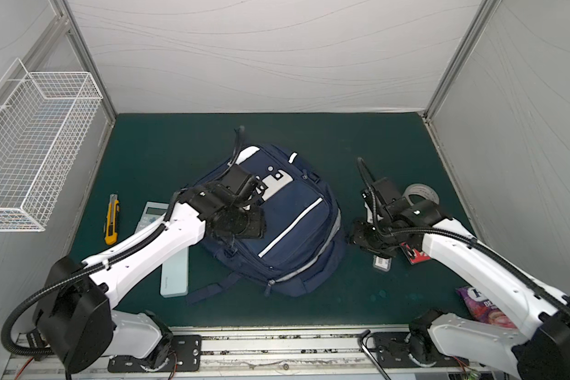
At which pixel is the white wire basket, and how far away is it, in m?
(41, 120), 0.780 m
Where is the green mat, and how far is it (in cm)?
(131, 140), 120.2 cm
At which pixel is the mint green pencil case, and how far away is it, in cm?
(175, 278), 83.9 cm
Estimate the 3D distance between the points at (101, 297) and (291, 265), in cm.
51.1
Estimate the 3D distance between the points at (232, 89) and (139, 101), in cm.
35.6
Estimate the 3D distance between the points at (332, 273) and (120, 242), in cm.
54.5
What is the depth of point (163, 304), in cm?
82.4
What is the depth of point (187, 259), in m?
0.880
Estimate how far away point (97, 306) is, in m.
0.397
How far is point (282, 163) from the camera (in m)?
1.034
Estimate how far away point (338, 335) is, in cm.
78.8
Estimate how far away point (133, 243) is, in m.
0.478
